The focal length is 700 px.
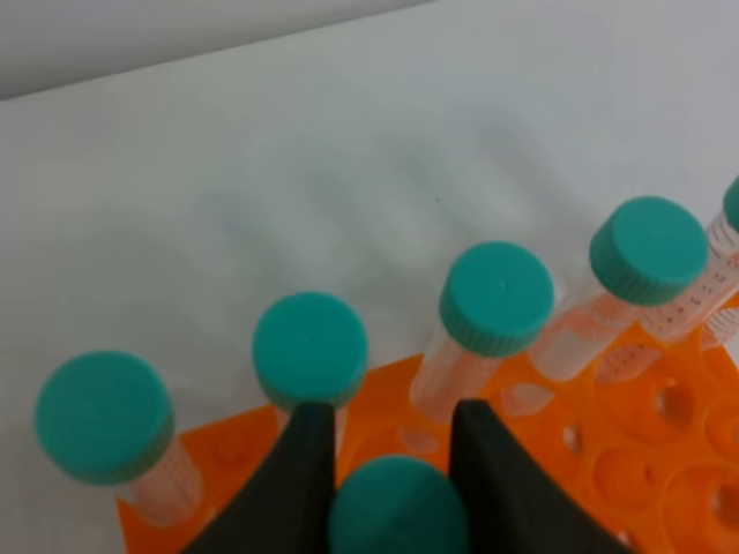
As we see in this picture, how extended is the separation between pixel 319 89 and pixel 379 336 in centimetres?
13.9

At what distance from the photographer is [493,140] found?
339 millimetres

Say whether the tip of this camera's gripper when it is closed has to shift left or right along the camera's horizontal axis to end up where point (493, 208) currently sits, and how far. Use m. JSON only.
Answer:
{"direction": "right", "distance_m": 0.050}

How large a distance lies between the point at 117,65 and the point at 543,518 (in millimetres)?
341

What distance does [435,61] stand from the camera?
364 millimetres

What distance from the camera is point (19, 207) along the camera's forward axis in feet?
1.01

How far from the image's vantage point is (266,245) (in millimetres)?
305

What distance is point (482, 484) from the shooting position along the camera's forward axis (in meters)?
0.10

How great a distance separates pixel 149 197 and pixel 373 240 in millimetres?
102

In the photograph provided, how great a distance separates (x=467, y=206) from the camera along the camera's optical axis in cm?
31.9

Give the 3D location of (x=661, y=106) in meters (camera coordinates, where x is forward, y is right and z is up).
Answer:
(0.352, 0.142, 0.086)

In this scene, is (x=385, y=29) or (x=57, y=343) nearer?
(x=57, y=343)

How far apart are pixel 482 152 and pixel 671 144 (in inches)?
3.61

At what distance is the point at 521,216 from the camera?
0.32 metres

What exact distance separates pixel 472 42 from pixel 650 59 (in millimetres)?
93

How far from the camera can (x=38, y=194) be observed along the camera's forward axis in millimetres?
311

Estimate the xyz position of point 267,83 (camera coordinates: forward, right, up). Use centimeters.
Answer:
(35.3, -5.5, 9.8)

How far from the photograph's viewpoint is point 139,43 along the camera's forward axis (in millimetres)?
352

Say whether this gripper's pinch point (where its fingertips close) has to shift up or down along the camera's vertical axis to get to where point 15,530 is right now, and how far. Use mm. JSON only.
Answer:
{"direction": "down", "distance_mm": 57}

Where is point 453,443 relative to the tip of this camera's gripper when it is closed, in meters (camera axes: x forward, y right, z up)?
(-0.008, 0.009, 0.003)

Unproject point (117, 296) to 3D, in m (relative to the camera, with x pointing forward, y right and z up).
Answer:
(0.288, -0.106, -0.007)

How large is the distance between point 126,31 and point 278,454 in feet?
0.99

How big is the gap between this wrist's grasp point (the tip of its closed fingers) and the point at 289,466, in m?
0.03
